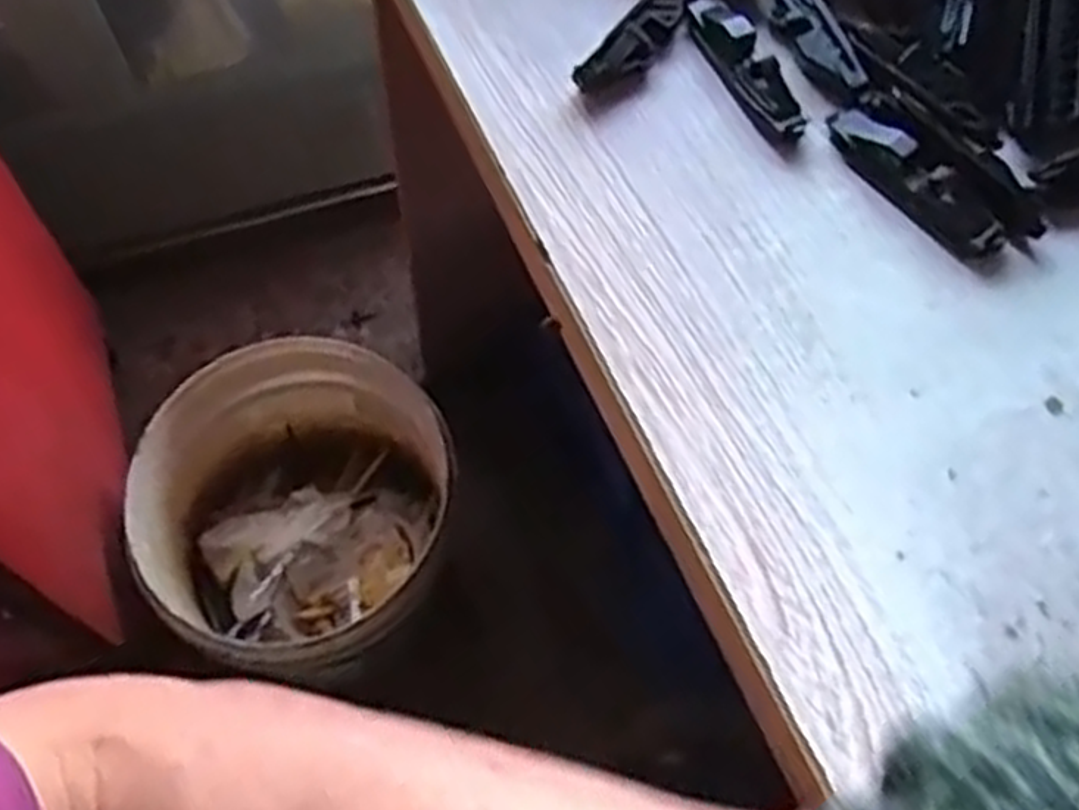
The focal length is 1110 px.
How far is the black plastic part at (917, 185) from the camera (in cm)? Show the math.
Opposite edges: (836, 112), (1001, 253)
Actual size ≈ 8.5 cm
Apparent size = √((1001 - 836)² + (253 - 112)²) = 217 px
Distance = focal length · actual size / apparent size = 1110 · 8.5 / 217 = 43.5 cm
